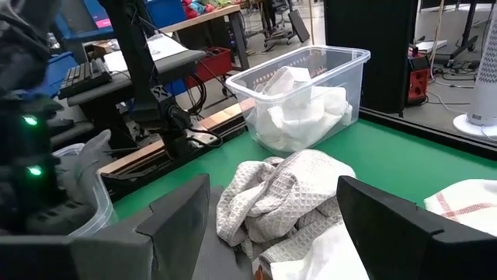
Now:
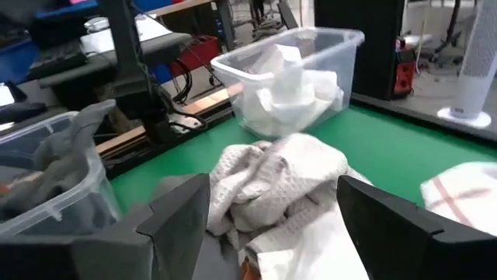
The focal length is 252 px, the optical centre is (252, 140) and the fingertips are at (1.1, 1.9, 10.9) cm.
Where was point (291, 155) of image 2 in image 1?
[301, 171]
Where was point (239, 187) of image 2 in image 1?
[253, 201]
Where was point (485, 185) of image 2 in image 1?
[485, 201]
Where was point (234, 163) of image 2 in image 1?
[248, 179]
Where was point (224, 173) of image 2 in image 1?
[239, 188]
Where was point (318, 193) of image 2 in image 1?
[326, 206]
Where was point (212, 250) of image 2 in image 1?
[227, 259]
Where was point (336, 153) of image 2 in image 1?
[345, 168]
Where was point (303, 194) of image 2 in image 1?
[313, 208]
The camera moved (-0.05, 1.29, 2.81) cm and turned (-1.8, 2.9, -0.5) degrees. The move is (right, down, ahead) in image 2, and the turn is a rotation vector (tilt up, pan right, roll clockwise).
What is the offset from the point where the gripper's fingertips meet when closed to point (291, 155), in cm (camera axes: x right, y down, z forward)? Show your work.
In image 1: (301, 171)
Lens distortion: small
With the camera's turn undone = (301, 171) rotated by (1.8, -2.9, 0.5) degrees = (288, 163)
Parallax in y = 163 − 155 = 8 px, too small to triangulate
Estimated depth ≈ 28.5 cm
Right of the camera = (x − centre x) × depth ÷ focal length = (291 − 252) × 28.5 ÷ 252 = 4.4 cm
Down from the camera = (y − centre y) × depth ÷ focal length = (155 − 140) × 28.5 ÷ 252 = 1.7 cm
From the fingertips = (right, down, depth) − fingertips = (4.4, 1.7, 28.5) − (1.1, 1.9, 10.9) = (3.3, -0.2, 17.6) cm
Would closing now pinch that exact spot? no
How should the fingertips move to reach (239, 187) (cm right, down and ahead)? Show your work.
In image 1: (253, 201)
Lens distortion: small
With the camera's turn undone = (253, 201) rotated by (1.8, -2.9, 0.5) degrees = (240, 193)
Parallax in y = 193 − 187 = 6 px, too small to triangulate
Estimated depth ≈ 27.9 cm
Right of the camera = (x − centre x) × depth ÷ focal length = (239 − 252) × 27.9 ÷ 252 = -1.4 cm
Down from the camera = (y − centre y) × depth ÷ focal length = (187 − 140) × 27.9 ÷ 252 = 5.2 cm
From the fingertips = (right, down, depth) − fingertips = (-1.4, 5.2, 27.9) − (1.1, 1.9, 10.9) = (-2.5, 3.3, 17.0) cm
Would closing now pinch that exact spot? no
